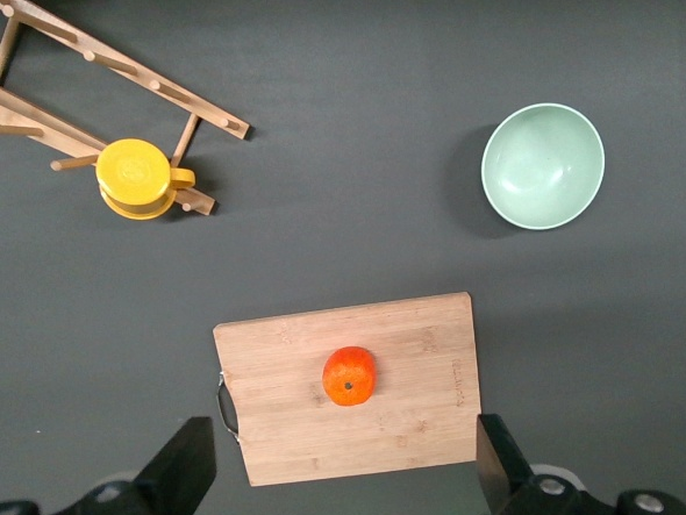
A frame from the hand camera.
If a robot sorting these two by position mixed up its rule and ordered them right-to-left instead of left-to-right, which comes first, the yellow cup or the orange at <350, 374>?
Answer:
the orange
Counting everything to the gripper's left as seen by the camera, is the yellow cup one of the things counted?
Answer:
yes
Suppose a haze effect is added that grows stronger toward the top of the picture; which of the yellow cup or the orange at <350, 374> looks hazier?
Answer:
the yellow cup
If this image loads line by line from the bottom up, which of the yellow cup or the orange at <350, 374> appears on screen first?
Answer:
the orange
